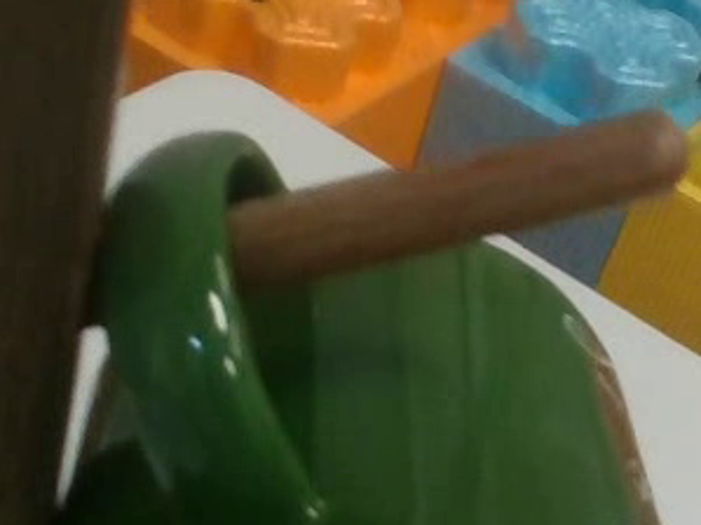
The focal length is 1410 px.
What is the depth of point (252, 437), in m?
0.139
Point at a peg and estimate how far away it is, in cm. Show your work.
Position in the image: (456, 202)
Edge pixels: (234, 251), (687, 147)
Size in the image = sqrt((687 - 234)^2 + (251 - 147)^2) = 465 px
Actual size: about 4.6 cm
Depth = focal length * actual size / size in the image = 1410 * 4.6 / 465 = 13.9 cm
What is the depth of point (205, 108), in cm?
63.3
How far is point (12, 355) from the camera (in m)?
0.138
